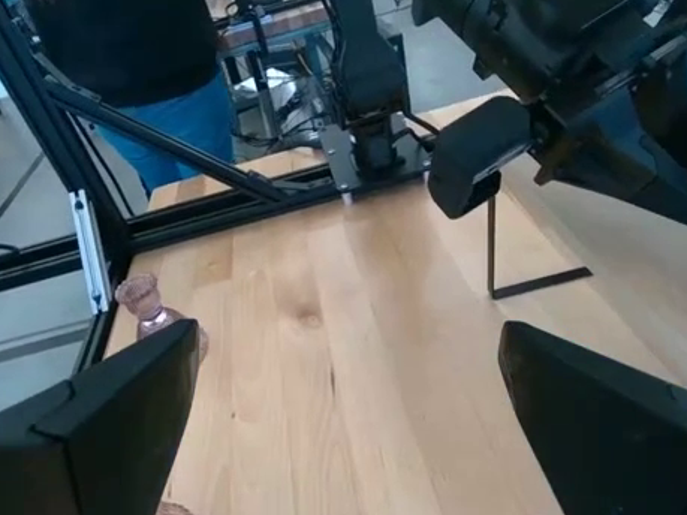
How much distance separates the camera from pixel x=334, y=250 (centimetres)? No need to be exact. Somewhere near 55 cm.
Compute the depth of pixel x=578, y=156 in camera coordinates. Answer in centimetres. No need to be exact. Depth: 25 cm.
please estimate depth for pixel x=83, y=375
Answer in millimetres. Depth: 74 mm.
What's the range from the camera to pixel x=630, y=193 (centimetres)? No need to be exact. About 24 cm from the camera.
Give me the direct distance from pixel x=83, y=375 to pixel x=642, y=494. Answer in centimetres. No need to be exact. Roughly 8 cm.
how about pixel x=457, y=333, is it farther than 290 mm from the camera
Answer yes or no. Yes.
